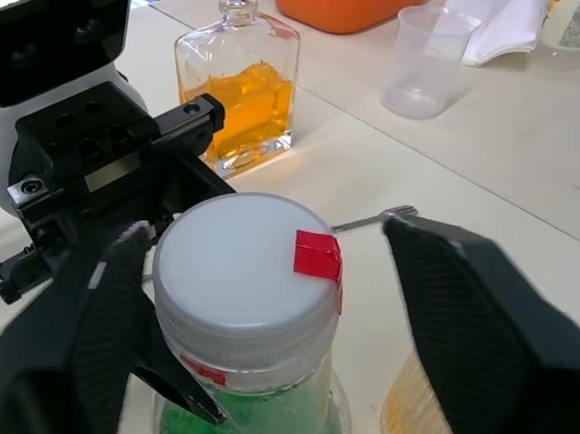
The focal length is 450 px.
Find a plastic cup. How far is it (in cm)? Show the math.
Pixel: (421, 78)
Edges: (396, 52), (458, 73)
Apparent size = √((458 − 396)² + (73 − 52)²) = 65 px
True size ≈ 6.6 cm
Distance = focal length × true size / apparent size = 450 × 6.6 / 65 = 45.7 cm
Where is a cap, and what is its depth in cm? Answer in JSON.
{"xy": [247, 258], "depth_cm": 9.5}
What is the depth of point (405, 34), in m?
0.421
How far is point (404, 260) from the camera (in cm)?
9.5
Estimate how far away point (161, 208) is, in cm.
16.2
